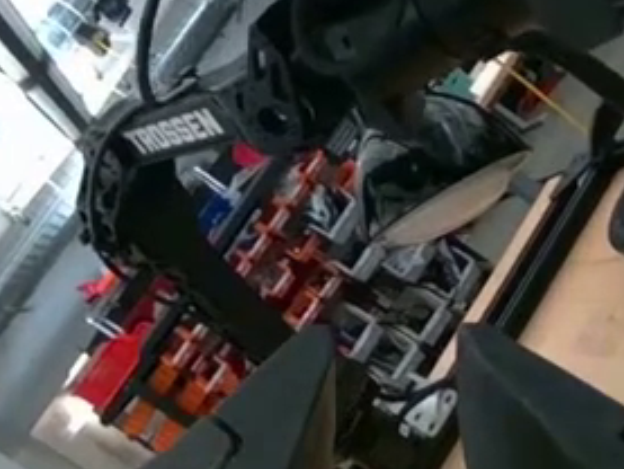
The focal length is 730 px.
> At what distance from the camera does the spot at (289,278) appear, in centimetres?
Approximately 233.5 cm.
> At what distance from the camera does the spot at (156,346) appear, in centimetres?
Approximately 237.2 cm.
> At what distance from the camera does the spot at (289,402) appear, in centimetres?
Approximately 7.7 cm.
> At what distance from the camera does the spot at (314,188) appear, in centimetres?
Approximately 235.6 cm.
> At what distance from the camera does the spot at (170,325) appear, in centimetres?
Approximately 233.7 cm.
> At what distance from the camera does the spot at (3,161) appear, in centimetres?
Approximately 410.1 cm.
